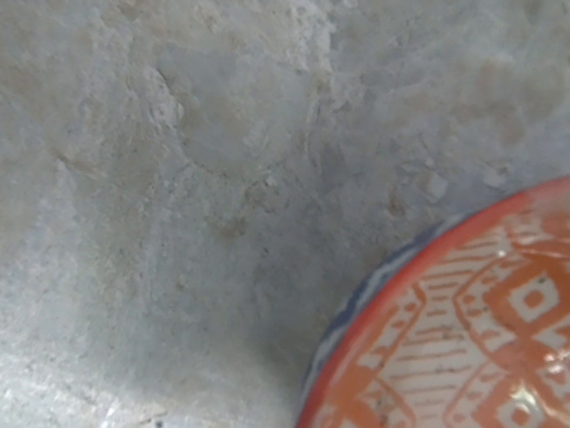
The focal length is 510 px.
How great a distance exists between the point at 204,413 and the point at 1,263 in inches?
2.48

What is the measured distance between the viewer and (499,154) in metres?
0.14

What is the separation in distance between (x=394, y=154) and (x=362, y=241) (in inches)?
0.92

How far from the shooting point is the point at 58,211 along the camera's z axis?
125mm

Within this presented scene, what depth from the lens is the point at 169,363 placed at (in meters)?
0.13

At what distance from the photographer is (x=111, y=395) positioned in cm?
13.3

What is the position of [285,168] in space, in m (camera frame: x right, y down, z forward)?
(0.000, -0.011, 0.132)

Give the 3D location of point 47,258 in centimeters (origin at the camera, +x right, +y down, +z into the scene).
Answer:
(-6.0, 1.0, 12.6)

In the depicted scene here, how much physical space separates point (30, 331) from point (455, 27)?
0.435 ft

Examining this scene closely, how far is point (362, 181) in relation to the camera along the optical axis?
0.14m

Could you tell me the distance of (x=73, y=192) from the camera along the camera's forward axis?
0.12 meters

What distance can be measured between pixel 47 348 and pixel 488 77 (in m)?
0.13

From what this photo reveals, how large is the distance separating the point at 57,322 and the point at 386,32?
11.0 cm

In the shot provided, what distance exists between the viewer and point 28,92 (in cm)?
12.0

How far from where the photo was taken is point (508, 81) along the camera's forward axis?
138mm

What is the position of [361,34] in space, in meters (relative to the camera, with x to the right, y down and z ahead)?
(0.020, -0.044, 0.130)

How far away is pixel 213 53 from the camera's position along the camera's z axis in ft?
0.41

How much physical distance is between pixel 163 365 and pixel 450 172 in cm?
9.0
